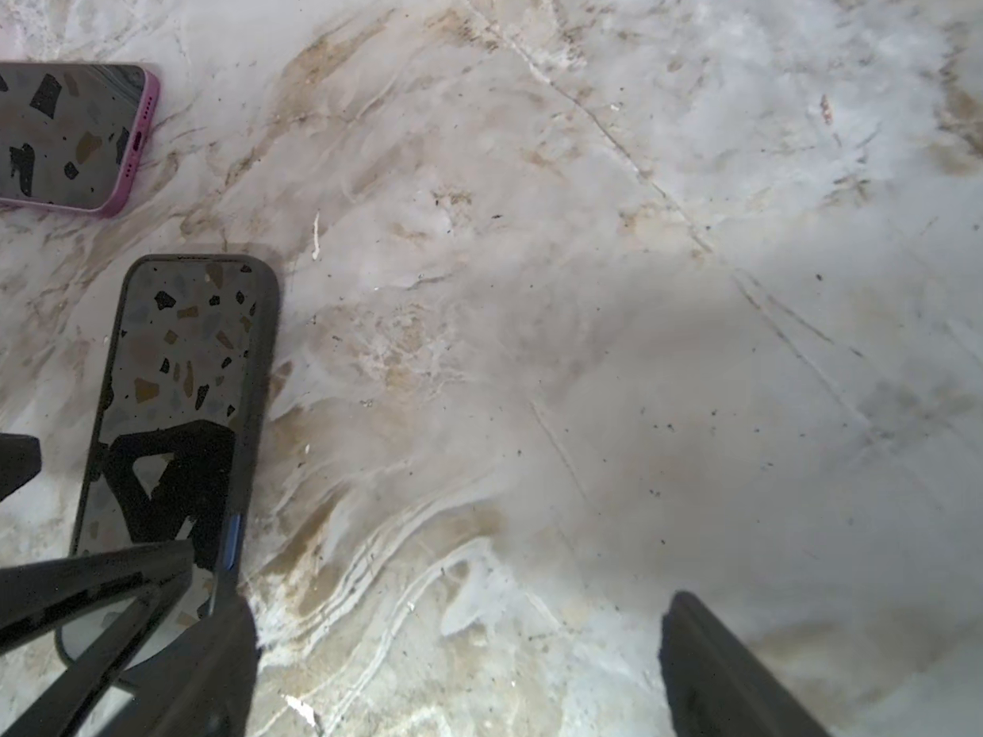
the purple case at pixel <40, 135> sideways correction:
Left 20.7 cm.
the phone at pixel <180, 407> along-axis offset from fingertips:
10.8 cm.
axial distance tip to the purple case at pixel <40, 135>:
21.8 cm.
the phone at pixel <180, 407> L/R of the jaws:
Left.
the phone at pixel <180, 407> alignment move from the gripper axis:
Left 10.5 cm / down 3.2 cm.
